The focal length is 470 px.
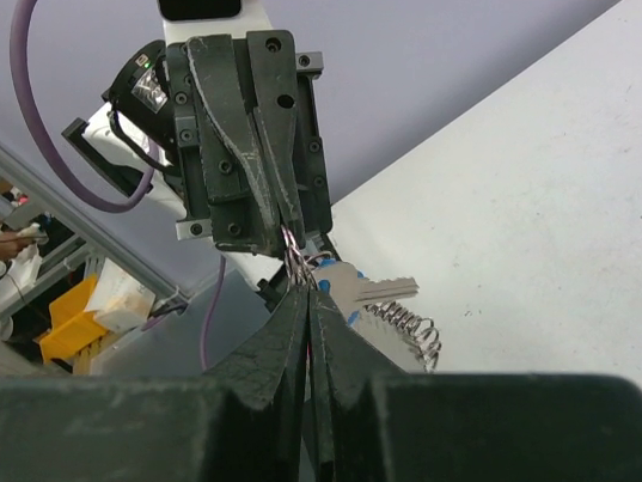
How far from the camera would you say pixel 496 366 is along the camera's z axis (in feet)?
1.794

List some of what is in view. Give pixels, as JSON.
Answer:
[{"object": "key", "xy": [379, 292]}]

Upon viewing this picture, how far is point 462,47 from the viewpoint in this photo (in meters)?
0.851

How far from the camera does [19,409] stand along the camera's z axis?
0.105ft

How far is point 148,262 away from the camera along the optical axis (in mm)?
886

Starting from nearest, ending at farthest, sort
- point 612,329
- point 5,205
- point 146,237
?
point 612,329 → point 146,237 → point 5,205

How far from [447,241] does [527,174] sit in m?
0.157

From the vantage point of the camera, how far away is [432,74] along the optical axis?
864mm

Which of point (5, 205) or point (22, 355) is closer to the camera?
point (5, 205)

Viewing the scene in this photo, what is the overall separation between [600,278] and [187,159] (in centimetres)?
51.1

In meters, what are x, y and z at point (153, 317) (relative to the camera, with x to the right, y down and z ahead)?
(-0.338, 0.154, 0.945)

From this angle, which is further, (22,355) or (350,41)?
(22,355)

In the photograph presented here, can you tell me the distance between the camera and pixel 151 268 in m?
0.891

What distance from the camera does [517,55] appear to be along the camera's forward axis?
0.895m

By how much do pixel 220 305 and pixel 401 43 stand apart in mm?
572

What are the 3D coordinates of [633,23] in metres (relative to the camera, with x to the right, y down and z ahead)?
(0.527, -0.368, 0.789)

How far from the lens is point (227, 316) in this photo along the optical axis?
0.854 meters

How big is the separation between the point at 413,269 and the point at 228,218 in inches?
20.28
